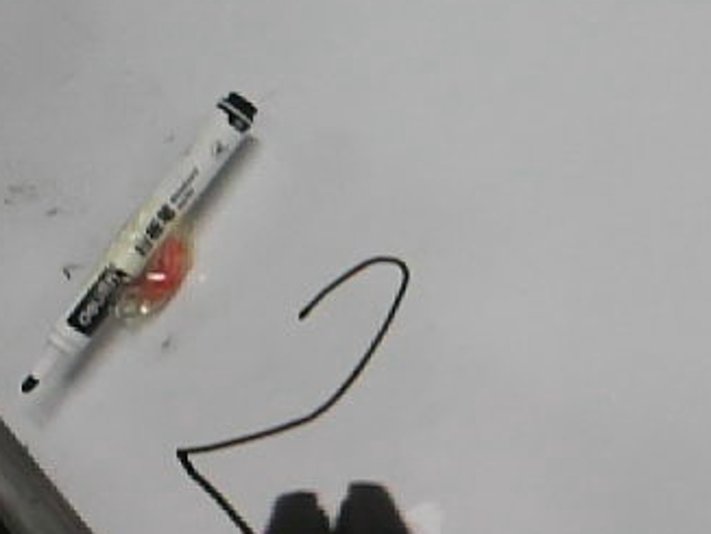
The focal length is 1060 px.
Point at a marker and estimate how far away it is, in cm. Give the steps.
Position in the image: (227, 131)
Endpoints: (22, 391), (247, 101)
Size in the image = √((247 − 22)² + (391 − 101)²) = 367 px
Real size ≈ 13.6 cm
Depth = focal length × real size / size in the image = 1060 × 13.6 / 367 = 39.3 cm
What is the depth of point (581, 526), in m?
0.30
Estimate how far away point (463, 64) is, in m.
0.38
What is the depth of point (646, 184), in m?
0.33
